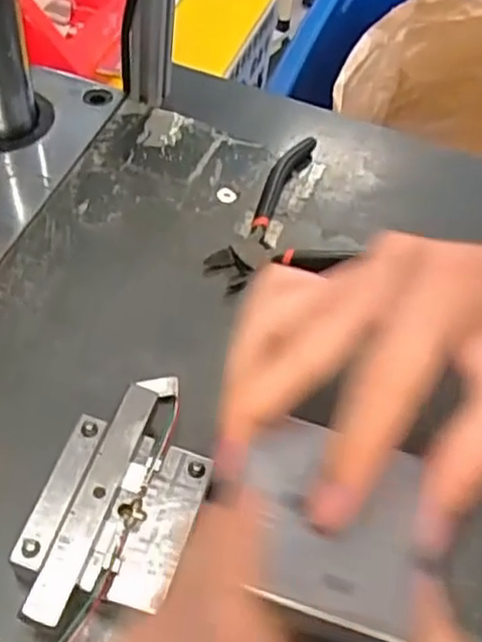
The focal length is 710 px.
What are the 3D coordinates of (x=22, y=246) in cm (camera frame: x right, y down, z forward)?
(-11.7, -4.0, 37.0)

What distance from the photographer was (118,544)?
264 mm

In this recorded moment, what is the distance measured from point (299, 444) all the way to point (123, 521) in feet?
0.261

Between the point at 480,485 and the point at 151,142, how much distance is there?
28.7 cm

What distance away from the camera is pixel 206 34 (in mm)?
672

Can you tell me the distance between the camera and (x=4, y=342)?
336 millimetres

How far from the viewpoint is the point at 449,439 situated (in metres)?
0.246

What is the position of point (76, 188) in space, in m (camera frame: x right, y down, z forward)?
(-0.095, -0.076, 0.400)

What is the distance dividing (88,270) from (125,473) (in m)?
0.130

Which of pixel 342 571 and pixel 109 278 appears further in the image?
pixel 109 278

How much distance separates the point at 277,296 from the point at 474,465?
0.296 feet

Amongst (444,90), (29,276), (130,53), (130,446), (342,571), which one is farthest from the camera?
(444,90)

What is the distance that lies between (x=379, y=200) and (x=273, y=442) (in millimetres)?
248

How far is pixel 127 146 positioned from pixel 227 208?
0.079 meters

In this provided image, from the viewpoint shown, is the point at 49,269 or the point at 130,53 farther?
the point at 130,53

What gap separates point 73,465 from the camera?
278 millimetres

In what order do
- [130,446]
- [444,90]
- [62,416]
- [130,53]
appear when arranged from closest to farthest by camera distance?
[130,446]
[62,416]
[130,53]
[444,90]

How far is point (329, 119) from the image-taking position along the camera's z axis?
465 mm

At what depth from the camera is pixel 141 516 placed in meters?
0.272

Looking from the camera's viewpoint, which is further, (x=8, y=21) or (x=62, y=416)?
(x=8, y=21)

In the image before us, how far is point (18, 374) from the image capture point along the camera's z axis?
328 millimetres

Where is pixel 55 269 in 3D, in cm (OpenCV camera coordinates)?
(-9.8, -2.7, 36.5)

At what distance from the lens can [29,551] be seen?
10.14 inches
